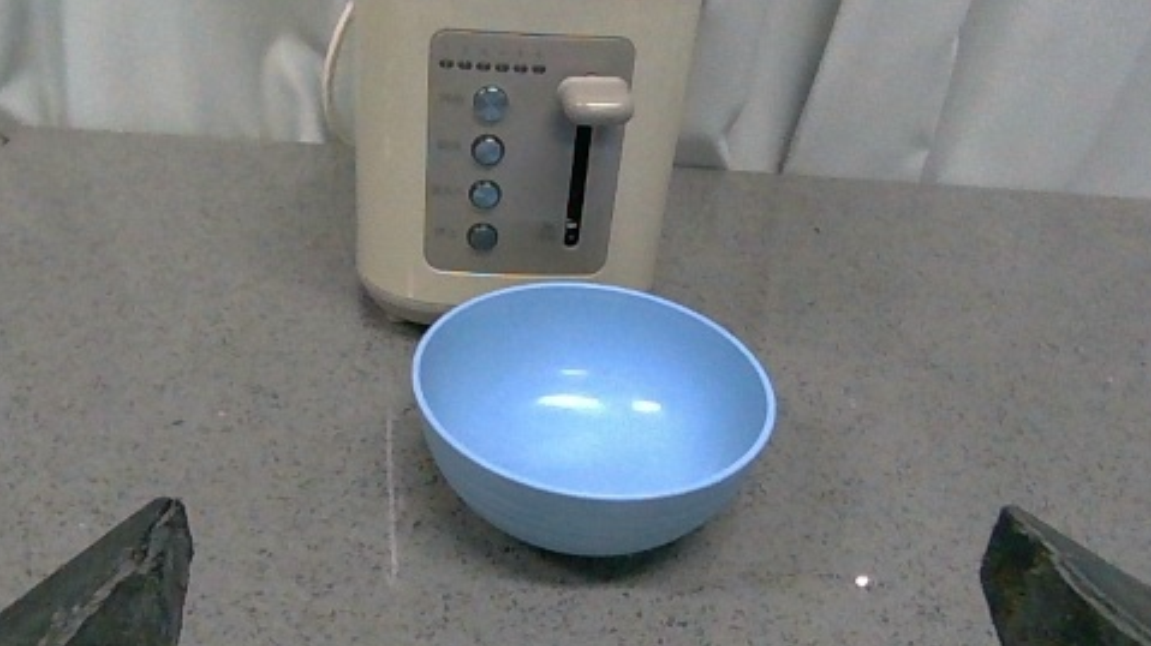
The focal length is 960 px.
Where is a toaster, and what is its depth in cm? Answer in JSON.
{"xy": [525, 8], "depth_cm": 39.1}
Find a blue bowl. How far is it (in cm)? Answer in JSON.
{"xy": [599, 416], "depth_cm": 42.3}
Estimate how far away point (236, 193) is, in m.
0.628
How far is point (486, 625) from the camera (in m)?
0.334
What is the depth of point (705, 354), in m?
0.408
